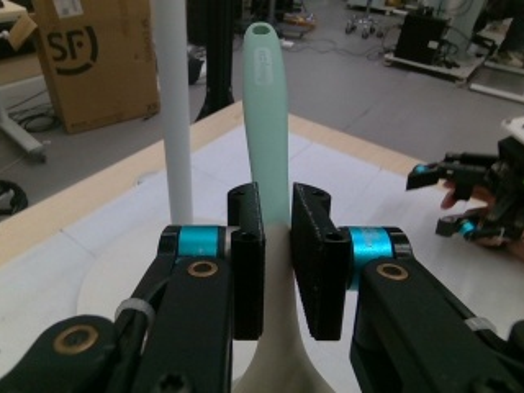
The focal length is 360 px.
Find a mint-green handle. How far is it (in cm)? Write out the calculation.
Location: (266, 107)
Edge pixels: (246, 124), (287, 123)
Apparent size = sqrt((287 - 246)^2 + (124 - 123)^2) = 41 px
Actual size: about 1.5 cm
Depth = focal length * actual size / apparent size = 360 * 1.5 / 41 = 13.2 cm
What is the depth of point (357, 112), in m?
2.35
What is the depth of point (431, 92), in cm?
269.5
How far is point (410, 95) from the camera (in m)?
2.61
